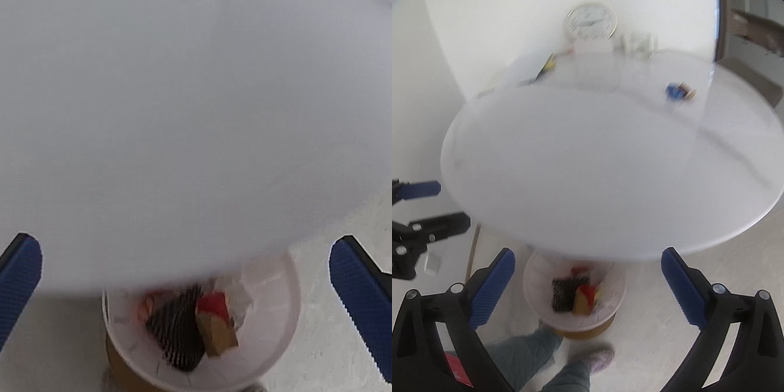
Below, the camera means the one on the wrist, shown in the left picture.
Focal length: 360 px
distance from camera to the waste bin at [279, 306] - 48.8 centimetres
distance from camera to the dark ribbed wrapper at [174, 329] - 52.9 centimetres
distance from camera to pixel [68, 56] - 26.6 centimetres
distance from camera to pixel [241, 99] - 27.3 centimetres
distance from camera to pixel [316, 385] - 90.7 centimetres
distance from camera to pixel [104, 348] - 87.3 centimetres
